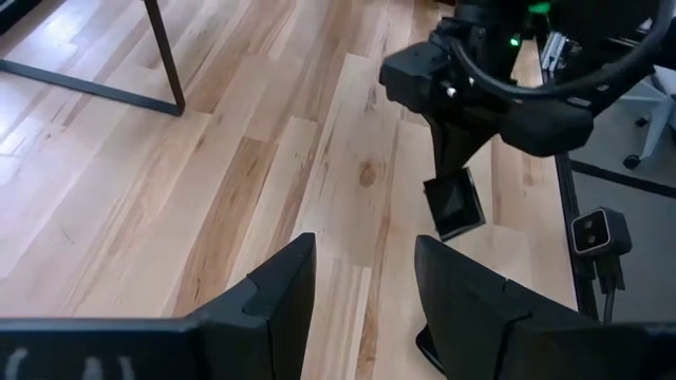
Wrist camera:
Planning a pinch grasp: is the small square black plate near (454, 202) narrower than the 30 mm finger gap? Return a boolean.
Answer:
false
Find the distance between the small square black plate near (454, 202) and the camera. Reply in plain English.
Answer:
The z-distance from the camera to the small square black plate near (454, 202) is 338 mm.
